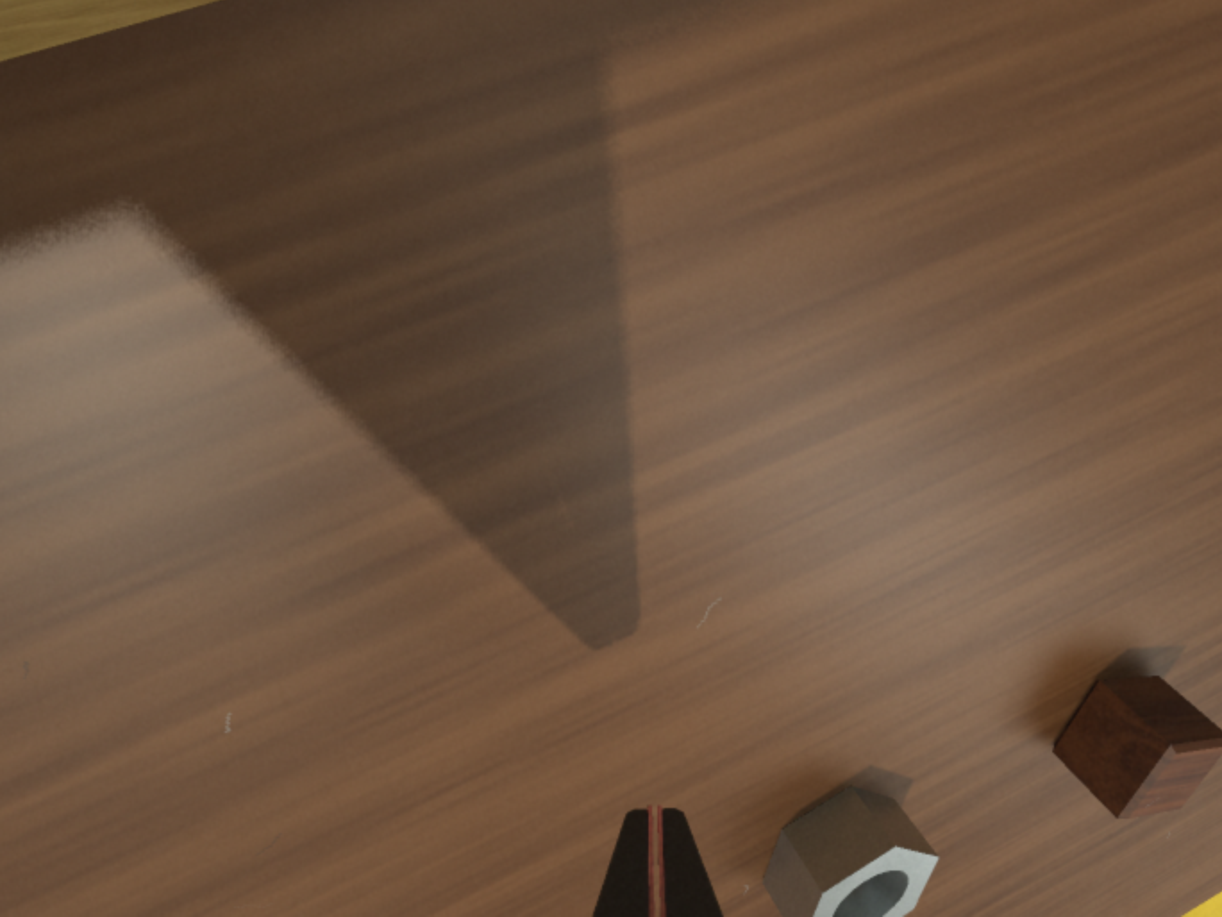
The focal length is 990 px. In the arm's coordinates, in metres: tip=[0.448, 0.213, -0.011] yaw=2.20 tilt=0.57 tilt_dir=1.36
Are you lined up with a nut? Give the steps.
Nut: pixel (849, 857)
Going straight down, the gripper lands at: (583, 685)
Gap right in the image ≈ 0.053 m
Gap up in the image ≈ -0.065 m
Image right, in the arm's axes = (cos(yaw), sin(yaw)) = (cos(2.20), sin(2.20)) = (-0.589, 0.808)
Image up, in the arm's axes = (-sin(yaw), cos(yaw)) = (-0.808, -0.589)
Move = gap right × image right + gap up × image up = 0.053 × (-0.589, 0.808) + (-0.065) × (-0.808, -0.589) = (0.021, 0.081) m
New position = tip + move = (0.448, 0.213) + (0.021, 0.081) = (0.469, 0.294) m
Length of the move = √(0.021² + 0.081²) = 0.084 m
Lined up (within 0.02 m)? 0.084 ≥ 0.02, so no
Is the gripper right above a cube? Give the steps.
Cube: pixel (1138, 746)
Going straight down, the gripper lands at: (583, 685)
Gap right in the image ≈ 0.130 m
Gap up in the image ≈ -0.066 m
Image right, in the arm's axes = (cos(yaw), sin(yaw)) = (cos(2.20), sin(2.20)) = (-0.589, 0.808)
Image up, in the arm's axes = (-sin(yaw), cos(yaw)) = (-0.808, -0.589)
Move = gap right × image right + gap up × image up = 0.130 × (-0.589, 0.808) + (-0.066) × (-0.808, -0.589) = (-0.023, 0.144) m
New position = tip + move = (0.448, 0.213) + (-0.023, 0.144) = (0.425, 0.357) m
Length of the move = √((-0.023)² + 0.144²) = 0.146 m
Lined up (within 0.02 m)? 0.146 ≥ 0.02, so no
